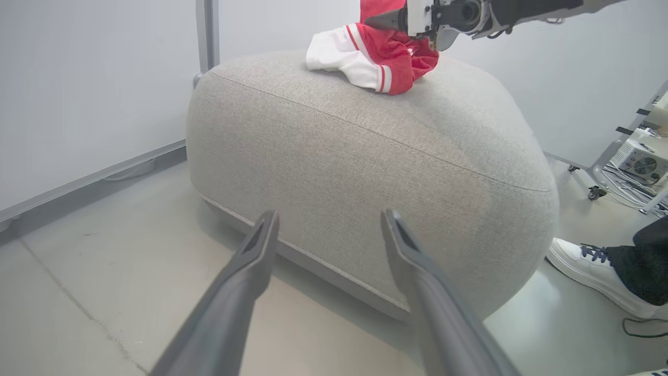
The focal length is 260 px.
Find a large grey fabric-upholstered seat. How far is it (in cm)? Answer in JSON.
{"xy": [365, 172], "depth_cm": 30.1}
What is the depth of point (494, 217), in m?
0.265
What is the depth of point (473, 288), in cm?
30.2
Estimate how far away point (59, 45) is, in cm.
38.6
